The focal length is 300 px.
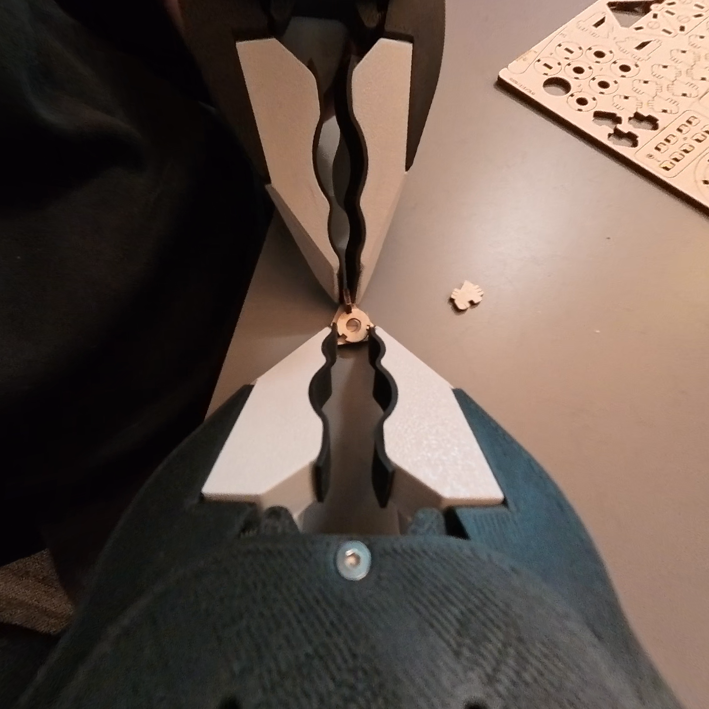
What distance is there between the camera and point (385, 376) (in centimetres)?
10.1

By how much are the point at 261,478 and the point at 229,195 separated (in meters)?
0.18

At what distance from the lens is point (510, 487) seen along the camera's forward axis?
0.215 feet

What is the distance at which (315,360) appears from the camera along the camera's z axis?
0.11 m

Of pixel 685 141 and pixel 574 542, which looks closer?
pixel 574 542

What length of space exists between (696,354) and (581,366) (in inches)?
2.14

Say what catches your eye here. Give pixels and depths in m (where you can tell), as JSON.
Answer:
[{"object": "wooden puzzle sheet", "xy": [613, 96], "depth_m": 0.191}, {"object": "small notched wooden ring", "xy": [352, 325]}]

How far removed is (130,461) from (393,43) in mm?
240

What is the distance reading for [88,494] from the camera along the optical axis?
0.616 feet

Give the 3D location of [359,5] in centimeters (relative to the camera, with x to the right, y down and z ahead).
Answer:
(0.2, -11.8, 10.1)

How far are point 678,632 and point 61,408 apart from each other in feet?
0.90

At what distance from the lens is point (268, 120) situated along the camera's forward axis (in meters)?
0.11

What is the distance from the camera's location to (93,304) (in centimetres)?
13.5

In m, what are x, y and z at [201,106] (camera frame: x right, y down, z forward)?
(-0.093, -0.151, 0.181)

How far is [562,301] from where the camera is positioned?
15.7cm

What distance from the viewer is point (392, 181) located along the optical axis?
130 millimetres

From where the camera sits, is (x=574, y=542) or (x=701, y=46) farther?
(x=701, y=46)

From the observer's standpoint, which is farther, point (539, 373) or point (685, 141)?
point (685, 141)
